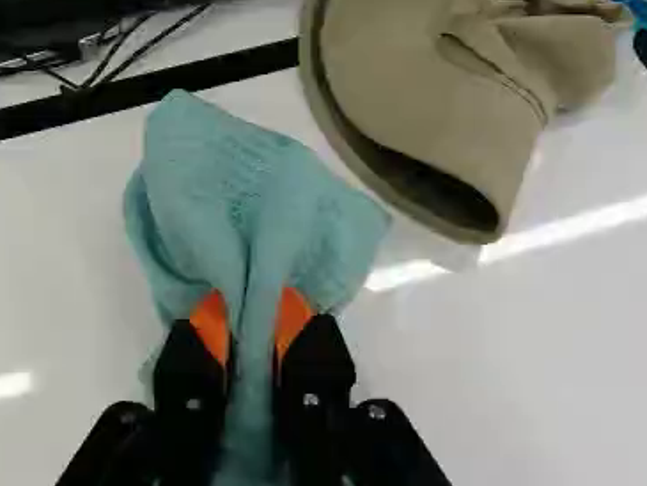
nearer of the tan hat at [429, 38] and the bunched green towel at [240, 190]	The bunched green towel.
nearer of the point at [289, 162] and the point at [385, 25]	The point at [289, 162].
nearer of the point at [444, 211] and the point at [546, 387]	The point at [546, 387].
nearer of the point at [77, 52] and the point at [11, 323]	The point at [11, 323].
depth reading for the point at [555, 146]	293 mm.
